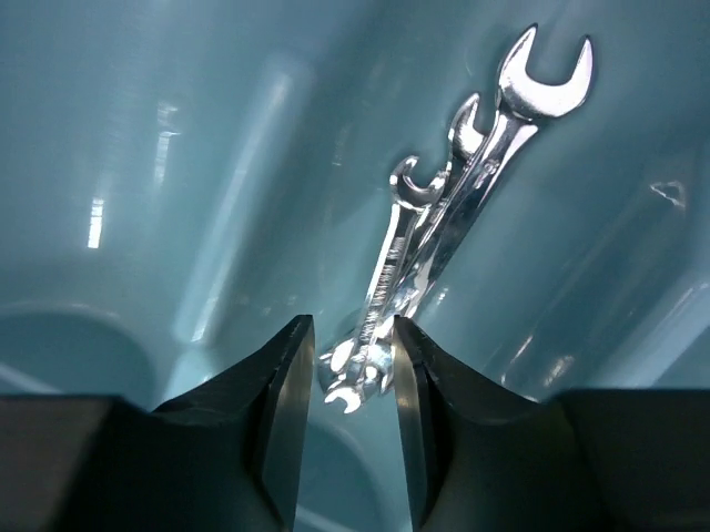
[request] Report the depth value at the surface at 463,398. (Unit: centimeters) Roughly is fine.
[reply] Around 8 centimeters.
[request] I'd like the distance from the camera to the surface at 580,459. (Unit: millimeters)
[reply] Looks like 40 millimeters.
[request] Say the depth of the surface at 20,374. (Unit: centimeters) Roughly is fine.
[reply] It's 18 centimeters away.
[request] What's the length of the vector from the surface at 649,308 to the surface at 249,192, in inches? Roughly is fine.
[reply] I'd say 7 inches.
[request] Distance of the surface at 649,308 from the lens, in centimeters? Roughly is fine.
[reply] I'd say 17 centimeters.
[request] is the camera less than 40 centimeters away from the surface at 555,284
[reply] Yes
